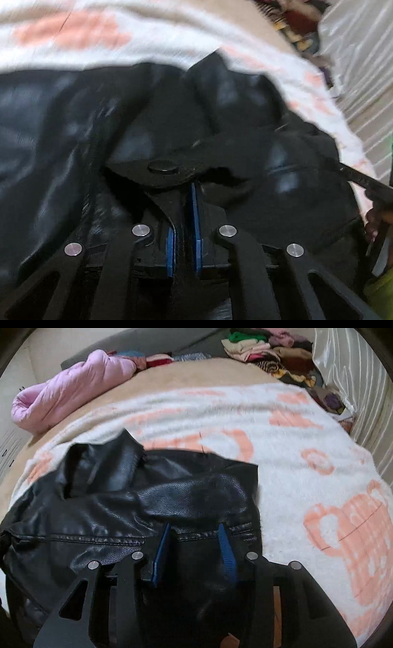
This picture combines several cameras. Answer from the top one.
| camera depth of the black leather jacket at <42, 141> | 11.0cm |
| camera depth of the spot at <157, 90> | 19.9cm |
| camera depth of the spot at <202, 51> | 31.9cm |
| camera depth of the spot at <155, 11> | 29.2cm |
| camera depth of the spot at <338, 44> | 140.9cm |
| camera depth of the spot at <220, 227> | 8.2cm |
